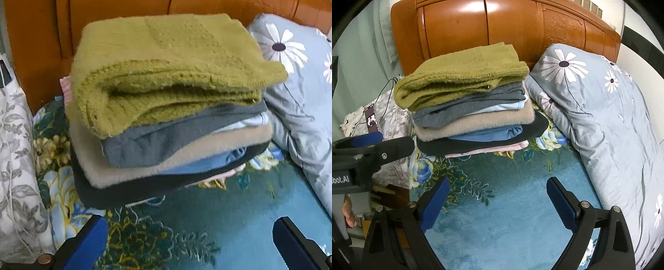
Between the spot at 213,215 and the spot at 98,122, the one closer to the camera is the spot at 98,122.
From the olive-green fuzzy sweater at 173,69 to the spot at 126,112 it is 5.1 centimetres.
In this photo, of the spot at 309,140 and the spot at 126,112, the one closer to the camera is the spot at 126,112.
Measured from the camera, the olive-green fuzzy sweater at 173,69 is 15.5 centimetres away.
A string stretched from the spot at 98,122 to the spot at 109,225 would measure 25.9 centimetres.
The straight-line distance between the spot at 213,215 and the spot at 312,213 is 30.6 centimetres.
Looking through the camera, the spot at 271,96 is about 52.5 centimetres away.
The spot at 309,140 lies at a distance from the spot at 271,96 of about 17.1 centimetres.
